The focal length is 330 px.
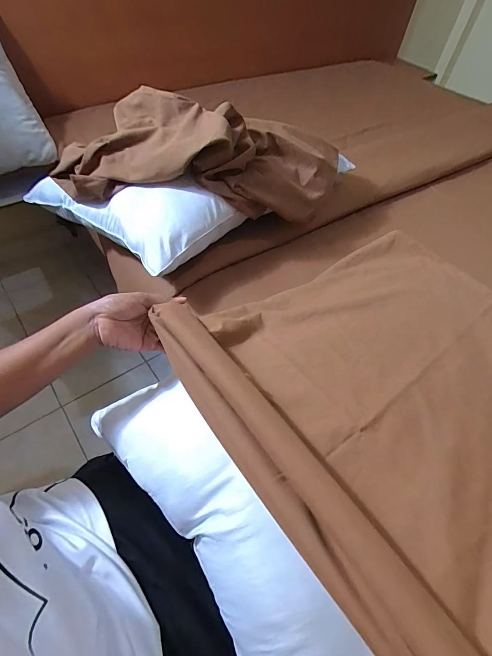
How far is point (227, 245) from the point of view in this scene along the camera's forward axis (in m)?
0.746

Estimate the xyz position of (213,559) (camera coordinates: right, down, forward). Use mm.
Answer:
(-34, 245, 354)

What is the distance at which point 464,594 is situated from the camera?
0.873 ft

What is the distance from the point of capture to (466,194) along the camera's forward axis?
106.6cm

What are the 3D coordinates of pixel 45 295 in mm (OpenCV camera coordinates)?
(-944, -155, 1569)

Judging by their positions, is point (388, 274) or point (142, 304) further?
point (388, 274)

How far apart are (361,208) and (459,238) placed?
1.083 feet

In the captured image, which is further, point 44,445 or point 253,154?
point 44,445

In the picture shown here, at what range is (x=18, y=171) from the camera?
995 millimetres

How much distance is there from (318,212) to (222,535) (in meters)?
0.682

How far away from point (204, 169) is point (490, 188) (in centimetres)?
101.1

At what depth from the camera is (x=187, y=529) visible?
0.389 meters

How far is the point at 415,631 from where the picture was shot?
0.227 m

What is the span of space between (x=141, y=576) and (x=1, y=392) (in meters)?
0.269

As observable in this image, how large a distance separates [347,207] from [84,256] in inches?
46.38

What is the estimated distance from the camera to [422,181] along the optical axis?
105.4 centimetres

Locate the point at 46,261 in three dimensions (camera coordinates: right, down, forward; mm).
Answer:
(-922, -306, 1544)

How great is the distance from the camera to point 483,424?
36.1 cm

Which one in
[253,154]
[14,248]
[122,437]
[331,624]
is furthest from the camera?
[14,248]

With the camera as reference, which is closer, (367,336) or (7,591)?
(7,591)

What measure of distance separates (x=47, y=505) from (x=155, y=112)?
2.304ft

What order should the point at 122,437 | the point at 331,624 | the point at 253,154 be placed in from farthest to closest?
the point at 253,154, the point at 122,437, the point at 331,624

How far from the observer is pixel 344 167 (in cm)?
90.2
